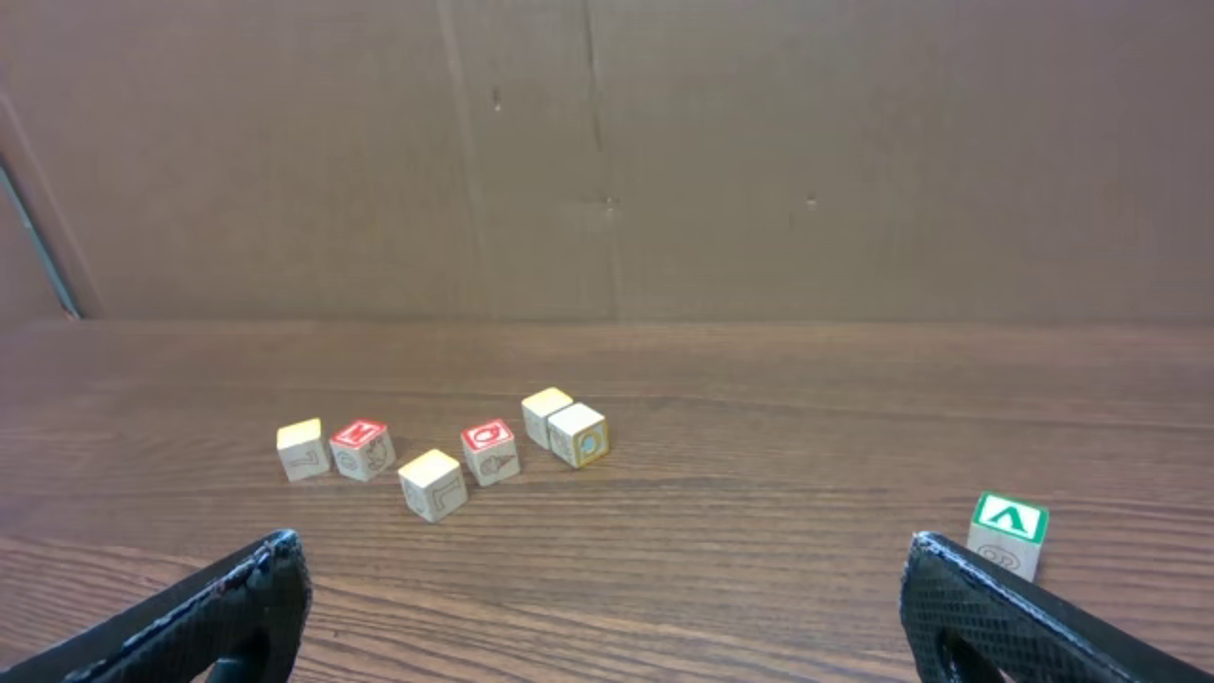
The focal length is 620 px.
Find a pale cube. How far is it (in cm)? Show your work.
Location: (579, 439)
Endpoints: (551, 448), (606, 421)
Span in the image = √((606 − 551)² + (448 − 421)²) = 61 px
Actual span ≈ 4.4 cm
Depth = focal length × actual span / span in the image = 620 × 4.4 / 61 = 44.7 cm
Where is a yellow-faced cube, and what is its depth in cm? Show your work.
Location: (300, 437)
Endpoints: (295, 423), (310, 474)
Span in the image = √((310 − 295)² + (474 − 423)²) = 53 px
Actual span ≈ 3.9 cm
Depth = focal length × actual span / span in the image = 620 × 3.9 / 53 = 45.6 cm
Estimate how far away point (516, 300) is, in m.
0.685
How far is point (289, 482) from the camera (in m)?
0.453
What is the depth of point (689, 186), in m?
0.584
